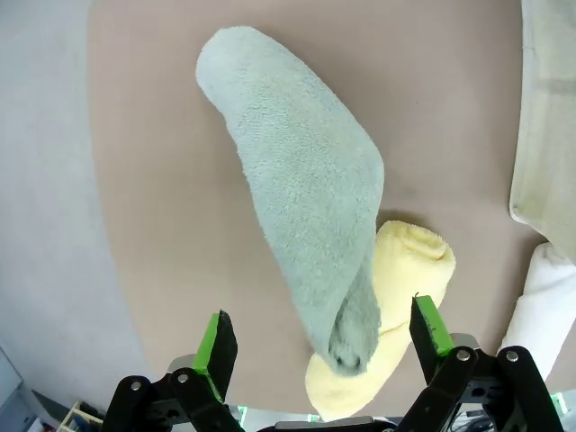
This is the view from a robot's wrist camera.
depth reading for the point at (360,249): 14.5cm
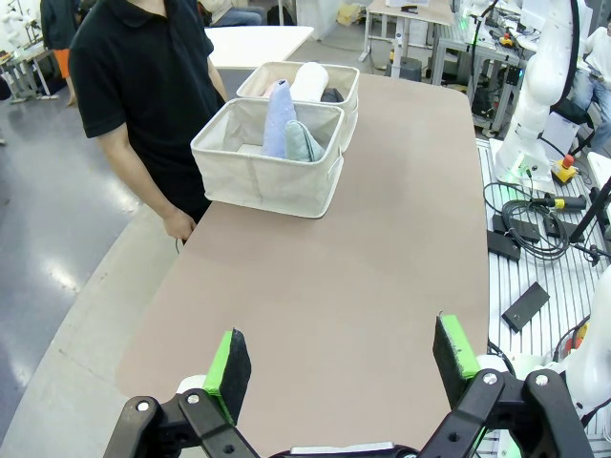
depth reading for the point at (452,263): 62.3cm
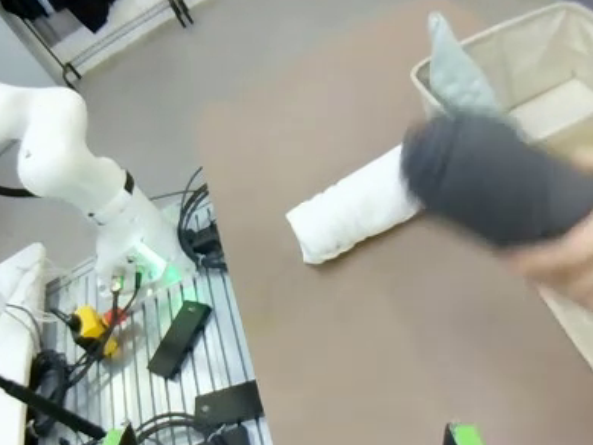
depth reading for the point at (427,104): 68.2cm
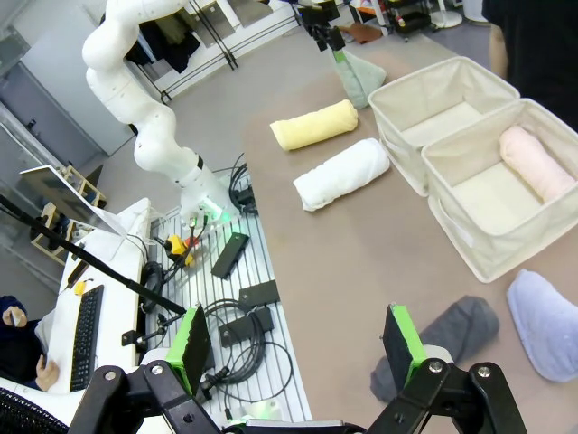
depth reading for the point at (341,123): 81.0cm
